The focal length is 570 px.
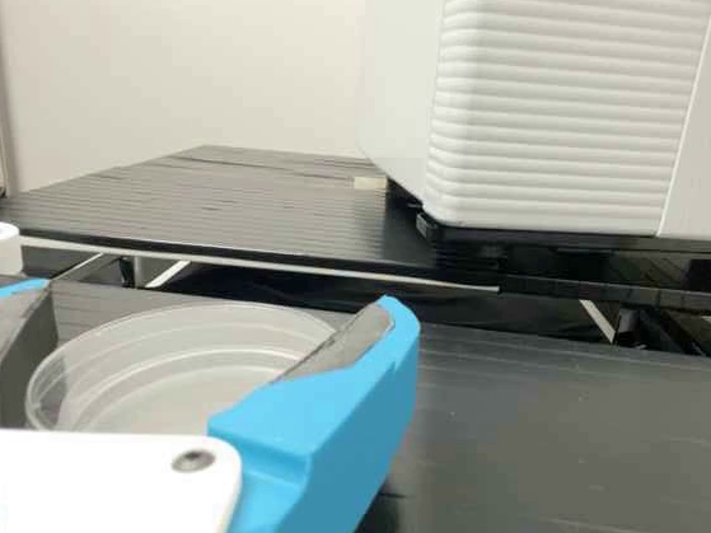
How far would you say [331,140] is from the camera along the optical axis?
110.3cm

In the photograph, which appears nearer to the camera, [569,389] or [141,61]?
[569,389]

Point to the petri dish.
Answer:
[177, 374]

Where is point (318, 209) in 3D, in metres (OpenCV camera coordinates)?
(-0.038, -0.059, 0.587)

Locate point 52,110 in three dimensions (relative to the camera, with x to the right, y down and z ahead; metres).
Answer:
(-0.621, -0.321, 1.201)

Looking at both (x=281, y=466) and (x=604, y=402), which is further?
(x=604, y=402)

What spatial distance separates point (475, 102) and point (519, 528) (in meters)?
0.21

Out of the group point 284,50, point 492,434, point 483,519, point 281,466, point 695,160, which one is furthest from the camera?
point 284,50

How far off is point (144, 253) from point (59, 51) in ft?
3.05

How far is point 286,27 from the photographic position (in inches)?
41.23

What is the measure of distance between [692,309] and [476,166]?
18.8 cm

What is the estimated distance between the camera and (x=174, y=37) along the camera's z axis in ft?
3.57

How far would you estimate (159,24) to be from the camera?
1088mm

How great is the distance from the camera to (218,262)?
43.2 centimetres

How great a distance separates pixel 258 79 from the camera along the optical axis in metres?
1.08

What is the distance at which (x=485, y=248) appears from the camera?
1.318 ft

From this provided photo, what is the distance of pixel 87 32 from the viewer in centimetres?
112.7

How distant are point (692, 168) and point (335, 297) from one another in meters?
0.25
